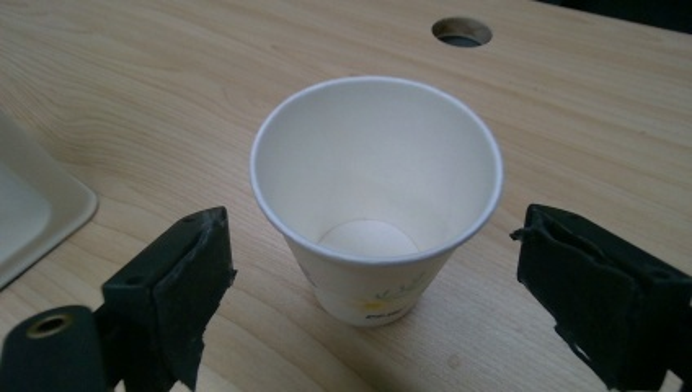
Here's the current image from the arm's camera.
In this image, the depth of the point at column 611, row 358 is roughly 6.7cm.
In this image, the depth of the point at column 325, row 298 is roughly 13.5cm.
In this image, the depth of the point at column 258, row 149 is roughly 10.5cm.
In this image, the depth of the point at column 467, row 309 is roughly 15.8cm.
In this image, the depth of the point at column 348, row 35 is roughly 29.8cm.
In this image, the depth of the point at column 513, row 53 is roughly 27.8cm.
